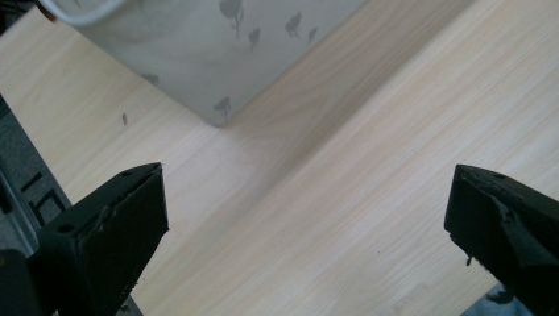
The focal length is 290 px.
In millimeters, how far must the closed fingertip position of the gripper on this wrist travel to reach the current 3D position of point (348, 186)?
189

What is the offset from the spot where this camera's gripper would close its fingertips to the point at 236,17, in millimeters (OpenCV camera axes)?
(-39, -103, 79)

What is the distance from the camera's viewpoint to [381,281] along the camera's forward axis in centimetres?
27.4

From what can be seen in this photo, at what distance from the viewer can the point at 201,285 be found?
0.299m

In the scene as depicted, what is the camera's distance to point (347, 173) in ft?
0.961

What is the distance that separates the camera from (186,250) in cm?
30.6

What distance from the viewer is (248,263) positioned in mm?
295

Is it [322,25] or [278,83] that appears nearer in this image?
[322,25]

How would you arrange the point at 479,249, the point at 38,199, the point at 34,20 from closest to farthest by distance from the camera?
the point at 479,249 → the point at 34,20 → the point at 38,199

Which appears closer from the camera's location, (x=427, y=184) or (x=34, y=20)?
(x=427, y=184)

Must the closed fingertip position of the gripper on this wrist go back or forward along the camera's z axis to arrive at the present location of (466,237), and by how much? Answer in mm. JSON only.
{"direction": "back", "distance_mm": 30}

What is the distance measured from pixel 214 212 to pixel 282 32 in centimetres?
19.3

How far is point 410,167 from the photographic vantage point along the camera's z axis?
0.284 meters

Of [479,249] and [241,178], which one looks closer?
[479,249]

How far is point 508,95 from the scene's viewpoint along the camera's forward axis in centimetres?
27.8

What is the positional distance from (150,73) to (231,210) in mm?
165

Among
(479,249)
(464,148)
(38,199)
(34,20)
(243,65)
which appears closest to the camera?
(479,249)

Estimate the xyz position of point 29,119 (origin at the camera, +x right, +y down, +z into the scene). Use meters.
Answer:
(-0.317, -0.050, 0.360)

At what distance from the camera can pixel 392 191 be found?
284 mm

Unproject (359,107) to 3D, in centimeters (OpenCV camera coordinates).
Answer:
(8.4, -5.4, 30.0)

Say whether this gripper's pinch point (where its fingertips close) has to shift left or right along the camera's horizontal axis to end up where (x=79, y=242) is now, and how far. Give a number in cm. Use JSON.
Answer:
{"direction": "left", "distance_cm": 4.8}

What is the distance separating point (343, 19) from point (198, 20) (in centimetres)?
18.7

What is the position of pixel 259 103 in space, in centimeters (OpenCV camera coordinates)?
(-2.3, -6.1, 31.7)

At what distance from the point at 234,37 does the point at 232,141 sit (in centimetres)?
13.0

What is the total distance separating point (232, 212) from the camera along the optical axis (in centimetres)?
30.5

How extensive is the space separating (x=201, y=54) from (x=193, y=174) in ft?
0.508

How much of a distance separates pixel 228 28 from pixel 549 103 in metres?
0.304
